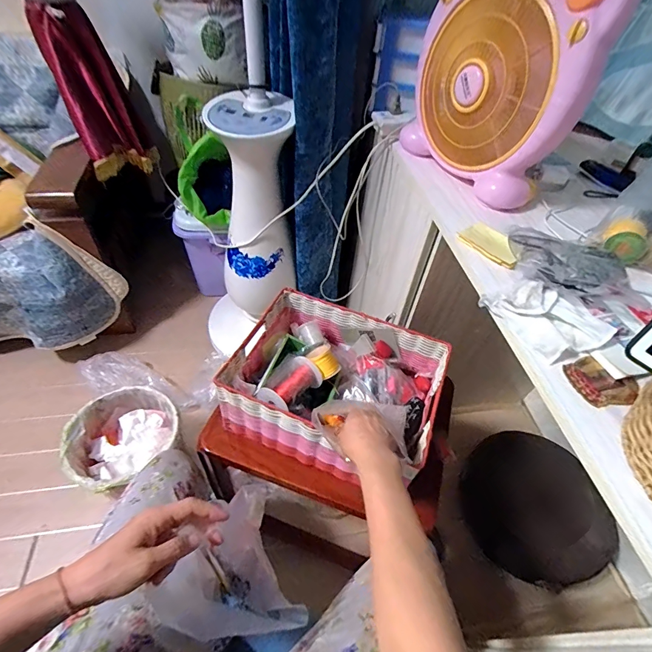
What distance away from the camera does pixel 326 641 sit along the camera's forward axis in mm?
476

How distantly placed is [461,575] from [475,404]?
1.771 feet

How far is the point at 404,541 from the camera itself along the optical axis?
13.74 inches

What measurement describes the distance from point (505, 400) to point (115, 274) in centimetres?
142.2

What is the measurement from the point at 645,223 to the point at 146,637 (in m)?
0.893

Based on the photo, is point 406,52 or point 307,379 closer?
point 307,379

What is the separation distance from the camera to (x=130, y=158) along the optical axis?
1279mm

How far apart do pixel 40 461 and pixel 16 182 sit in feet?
2.853

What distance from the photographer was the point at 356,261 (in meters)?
1.241

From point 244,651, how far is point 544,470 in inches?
35.17

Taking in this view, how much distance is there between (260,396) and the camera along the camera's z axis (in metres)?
0.611

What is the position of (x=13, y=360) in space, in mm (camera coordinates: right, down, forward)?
(-1123, 123, 1356)

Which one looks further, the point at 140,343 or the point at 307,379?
the point at 140,343

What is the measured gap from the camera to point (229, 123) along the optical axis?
868mm

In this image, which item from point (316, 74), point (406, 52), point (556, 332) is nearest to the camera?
point (556, 332)

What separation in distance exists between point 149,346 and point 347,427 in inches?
47.24

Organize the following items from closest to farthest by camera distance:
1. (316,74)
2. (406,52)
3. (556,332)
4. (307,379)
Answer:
1. (556,332)
2. (307,379)
3. (316,74)
4. (406,52)

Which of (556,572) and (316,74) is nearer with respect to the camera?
(316,74)

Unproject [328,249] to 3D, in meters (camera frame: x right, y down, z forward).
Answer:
(0.007, -0.242, 1.190)

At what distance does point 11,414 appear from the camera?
1.248 metres

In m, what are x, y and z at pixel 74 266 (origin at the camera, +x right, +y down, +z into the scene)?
(-0.787, -0.185, 1.179)

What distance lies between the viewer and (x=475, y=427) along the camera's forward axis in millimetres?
1354

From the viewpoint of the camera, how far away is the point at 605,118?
3.130 feet
